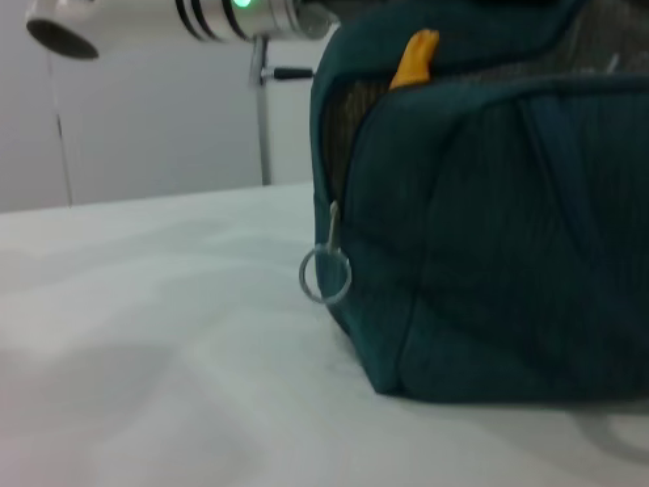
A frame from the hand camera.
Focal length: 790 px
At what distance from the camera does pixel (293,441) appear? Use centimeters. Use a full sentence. The estimated depth of pixel (293,441) from the camera is 37.2 cm.
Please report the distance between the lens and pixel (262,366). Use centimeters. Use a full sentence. From the viewpoint of this photo, pixel (262,366) is 45.0 cm away.
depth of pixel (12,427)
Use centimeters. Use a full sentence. Pixel (12,427) appears at a camera distance of 39.3 cm.
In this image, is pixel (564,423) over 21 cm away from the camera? Yes.
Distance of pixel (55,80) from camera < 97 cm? No.
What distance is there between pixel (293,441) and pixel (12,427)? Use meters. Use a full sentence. The distance of pixel (293,441) from pixel (12,427) is about 0.137 m.
